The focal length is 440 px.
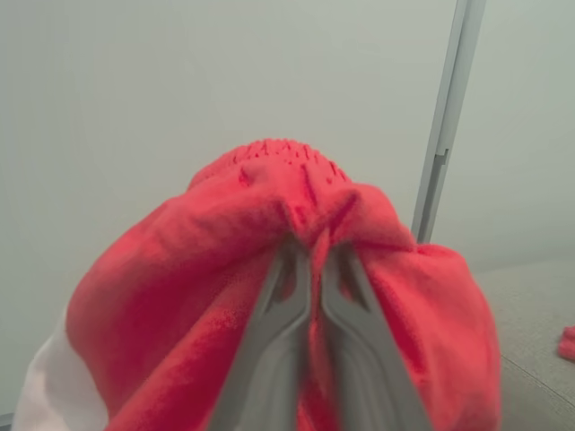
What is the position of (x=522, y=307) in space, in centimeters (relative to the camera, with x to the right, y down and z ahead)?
(31.5, 12.4, 56.2)

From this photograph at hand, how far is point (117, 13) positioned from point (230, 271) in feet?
1.89

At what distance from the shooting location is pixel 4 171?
57.2 cm

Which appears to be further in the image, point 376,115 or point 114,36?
point 376,115

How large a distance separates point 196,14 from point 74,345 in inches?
22.76

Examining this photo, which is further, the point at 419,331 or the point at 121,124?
the point at 121,124

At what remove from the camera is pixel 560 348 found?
0.47 metres

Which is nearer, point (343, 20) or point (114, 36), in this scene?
point (114, 36)

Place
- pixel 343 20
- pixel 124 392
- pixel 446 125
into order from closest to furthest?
pixel 124 392 < pixel 343 20 < pixel 446 125

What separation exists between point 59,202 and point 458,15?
746 mm

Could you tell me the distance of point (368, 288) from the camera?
0.08 meters

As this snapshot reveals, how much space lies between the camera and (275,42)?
0.67 meters

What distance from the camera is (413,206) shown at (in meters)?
0.91

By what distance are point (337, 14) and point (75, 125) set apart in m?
0.42

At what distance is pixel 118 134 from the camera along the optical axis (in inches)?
24.22

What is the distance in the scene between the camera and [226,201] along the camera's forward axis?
9.8 centimetres

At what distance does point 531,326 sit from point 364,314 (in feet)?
1.81

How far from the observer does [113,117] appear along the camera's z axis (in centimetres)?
60.5

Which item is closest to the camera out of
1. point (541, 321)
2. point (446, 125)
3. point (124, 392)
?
point (124, 392)

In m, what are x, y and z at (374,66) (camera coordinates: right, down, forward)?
(0.153, -0.261, 0.756)

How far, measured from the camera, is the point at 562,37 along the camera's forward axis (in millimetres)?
911

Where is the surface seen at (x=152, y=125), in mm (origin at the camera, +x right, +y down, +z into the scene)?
(-187, -126, 631)

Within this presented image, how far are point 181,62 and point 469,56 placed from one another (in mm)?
559
